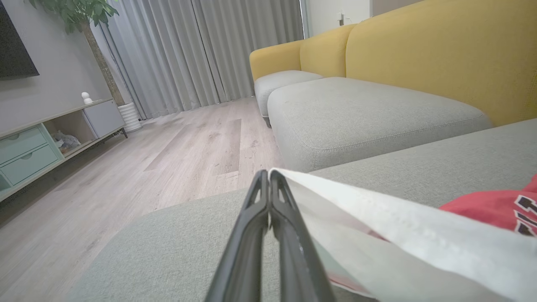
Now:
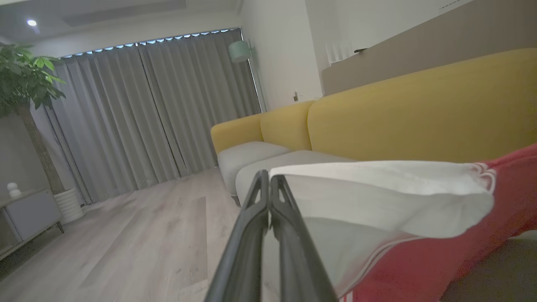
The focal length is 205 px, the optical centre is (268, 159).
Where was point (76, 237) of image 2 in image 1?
[138, 141]
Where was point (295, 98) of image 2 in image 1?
[341, 22]
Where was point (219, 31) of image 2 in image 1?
out of view
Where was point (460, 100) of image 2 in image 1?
[486, 18]
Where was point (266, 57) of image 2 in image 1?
out of view
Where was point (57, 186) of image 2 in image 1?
[119, 99]
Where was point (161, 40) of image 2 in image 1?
out of view
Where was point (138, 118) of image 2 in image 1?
[182, 41]
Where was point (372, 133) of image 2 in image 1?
[403, 56]
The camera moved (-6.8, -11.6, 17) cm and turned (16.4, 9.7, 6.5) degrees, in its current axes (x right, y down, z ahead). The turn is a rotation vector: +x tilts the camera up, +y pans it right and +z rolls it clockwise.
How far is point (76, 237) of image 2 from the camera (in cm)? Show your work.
Same point in image 1: (138, 141)
Lens distortion: too large to triangulate
Depth by eye: about 176.0 cm
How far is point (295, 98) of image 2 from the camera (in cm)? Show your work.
Same point in image 1: (341, 22)
Lens distortion: small
With the camera's turn undone = (341, 22) rotated by (-16.4, -9.7, -6.5) degrees = (287, 94)
Disparity in x = 287 - 295 = -8 px, too small to triangulate
Depth by eye: about 214.5 cm
